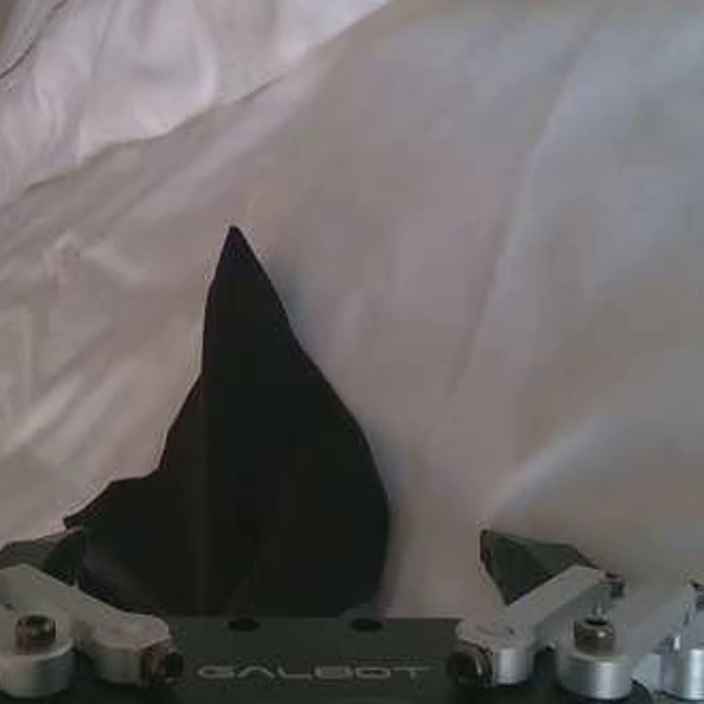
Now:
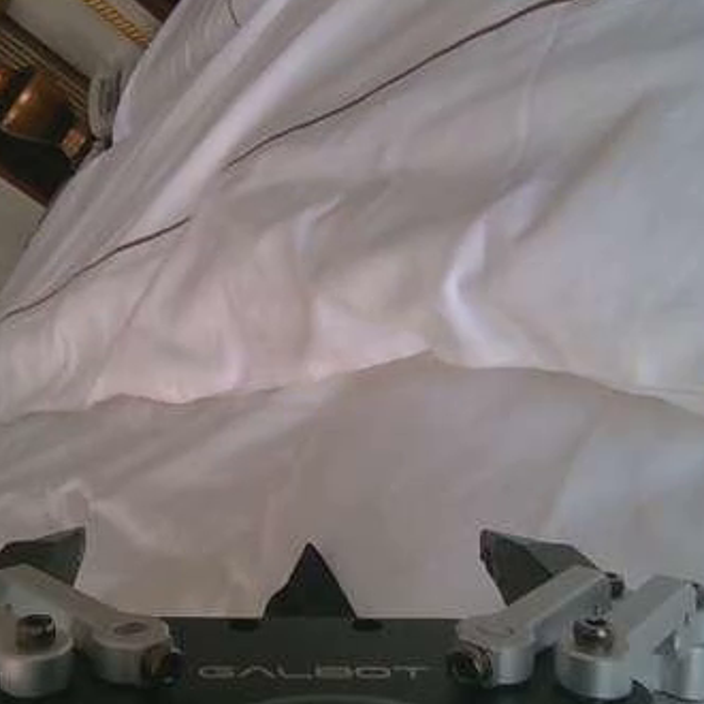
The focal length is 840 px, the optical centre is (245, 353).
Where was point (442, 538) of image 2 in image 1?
[420, 191]
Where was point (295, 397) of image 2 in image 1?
[275, 97]
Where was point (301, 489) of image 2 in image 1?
[277, 182]
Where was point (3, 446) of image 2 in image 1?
[7, 223]
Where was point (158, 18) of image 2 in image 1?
out of view
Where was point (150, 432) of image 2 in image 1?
[135, 170]
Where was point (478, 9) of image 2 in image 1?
out of view
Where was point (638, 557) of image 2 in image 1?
[642, 157]
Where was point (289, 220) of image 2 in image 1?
out of view
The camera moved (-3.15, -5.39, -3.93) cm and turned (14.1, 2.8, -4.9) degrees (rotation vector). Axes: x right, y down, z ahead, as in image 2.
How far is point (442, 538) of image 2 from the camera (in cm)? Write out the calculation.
Same point in image 1: (420, 191)
Lens distortion: small
Corrected for the turn = (420, 191) rotated by (-14.1, -2.8, 4.9) degrees = (379, 413)
Disparity in y = 413 - 538 = -125 px
Pixels from centre = 413 - 353 = 60 px
Depth = (focal length · move down - pixels from centre · move ahead) / disparity = (840 · (-5.39) - 60 · (-3.93)) / (-125) = (-4527.6 - (-235.8)) / (-125) = -4291.8 / (-125) = 34.3 cm
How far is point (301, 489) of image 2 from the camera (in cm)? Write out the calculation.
Same point in image 1: (277, 182)
Lens distortion: small
Corrected for the turn = (277, 182) rotated by (-14.1, -2.8, 4.9) degrees = (241, 392)
Disparity in y = 392 - 489 = -97 px
Pixels from centre = 392 - 353 = 39 px
Depth = (focal length · move down - pixels from centre · move ahead) / disparity = (840 · (-5.39) - 39 · (-3.93)) / (-97) = (-4527.6 - (-153.27)) / (-97) = -4374.33 / (-97) = 45.1 cm
